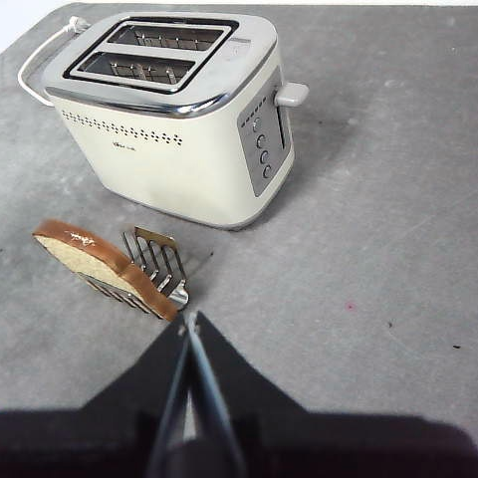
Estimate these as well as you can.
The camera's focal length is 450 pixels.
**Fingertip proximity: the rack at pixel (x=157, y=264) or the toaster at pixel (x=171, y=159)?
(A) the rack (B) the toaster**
(B) the toaster

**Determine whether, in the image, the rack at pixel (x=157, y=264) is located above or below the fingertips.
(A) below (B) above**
(B) above

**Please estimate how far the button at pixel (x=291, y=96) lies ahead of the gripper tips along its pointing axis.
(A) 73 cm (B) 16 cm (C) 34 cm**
(C) 34 cm

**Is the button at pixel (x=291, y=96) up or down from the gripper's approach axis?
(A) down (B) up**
(B) up

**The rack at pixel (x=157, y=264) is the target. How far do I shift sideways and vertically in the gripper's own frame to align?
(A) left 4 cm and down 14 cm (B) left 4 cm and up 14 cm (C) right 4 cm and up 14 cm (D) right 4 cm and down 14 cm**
(A) left 4 cm and down 14 cm

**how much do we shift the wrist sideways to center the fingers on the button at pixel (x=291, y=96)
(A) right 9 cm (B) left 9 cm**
(A) right 9 cm

